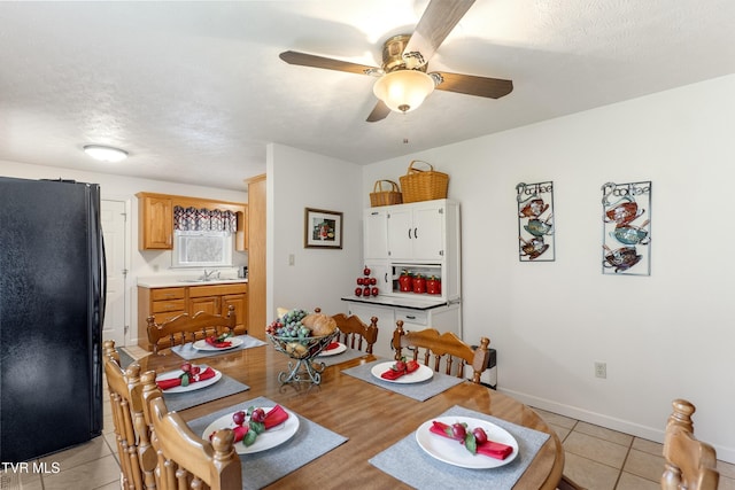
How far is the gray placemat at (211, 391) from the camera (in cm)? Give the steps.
Edge pixels: (167, 408), (245, 384)
Real span ≈ 30.5 cm
Span in pixels = √((245 − 167)² + (408 − 384)²) = 82 px
Focal length ≈ 350 px
Depth = focal length × real span ÷ span in pixels = 350 × 30.5 ÷ 82 = 130.2 cm
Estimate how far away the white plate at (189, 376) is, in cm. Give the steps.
Edge pixels: (156, 385), (219, 371)
Real span ≈ 26.0 cm
Span in pixels = √((219 − 156)² + (385 − 371)²) = 65 px
Depth = focal length × real span ÷ span in pixels = 350 × 26.0 ÷ 65 = 140.0 cm
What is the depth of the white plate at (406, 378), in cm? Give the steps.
Edge pixels: (370, 370), (433, 376)
Real span ≈ 27.1 cm
Span in pixels = √((433 − 370)² + (376 − 370)²) = 63 px
Depth = focal length × real span ÷ span in pixels = 350 × 27.1 ÷ 63 = 150.6 cm
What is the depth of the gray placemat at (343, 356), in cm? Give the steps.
Edge pixels: (315, 362), (362, 351)
Real span ≈ 24.3 cm
Span in pixels = √((362 − 315)² + (362 − 351)²) = 48 px
Depth = focal length × real span ÷ span in pixels = 350 × 24.3 ÷ 48 = 177.2 cm
